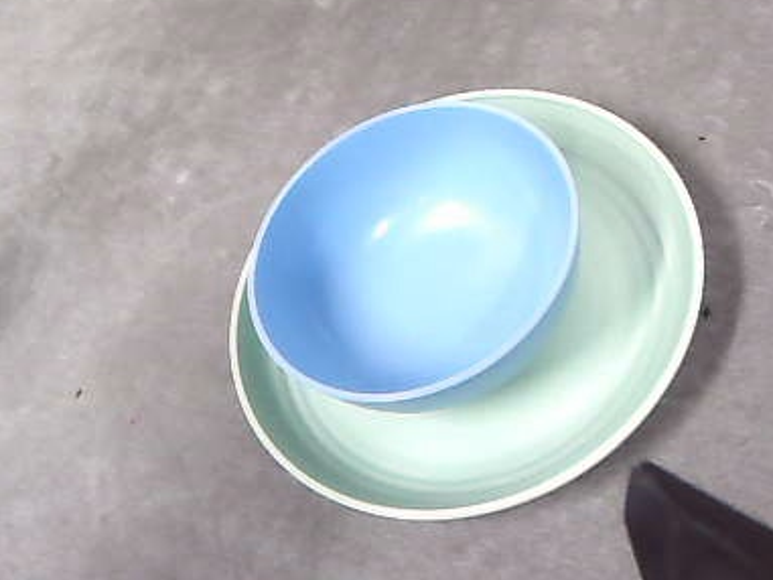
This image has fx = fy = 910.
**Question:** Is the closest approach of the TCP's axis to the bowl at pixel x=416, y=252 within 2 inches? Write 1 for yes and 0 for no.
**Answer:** 0

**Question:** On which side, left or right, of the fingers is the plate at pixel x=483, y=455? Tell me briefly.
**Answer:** Right, I think.

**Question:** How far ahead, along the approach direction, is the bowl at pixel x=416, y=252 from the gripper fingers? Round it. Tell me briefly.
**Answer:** 11 inches in the pointing direction.

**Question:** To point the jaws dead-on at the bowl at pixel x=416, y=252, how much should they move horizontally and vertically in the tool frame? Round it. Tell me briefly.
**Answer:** You'd move 2 inches to the right and 3 inches down.

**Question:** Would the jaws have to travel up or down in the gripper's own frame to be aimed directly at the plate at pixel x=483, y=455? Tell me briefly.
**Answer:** Move the gripper down.

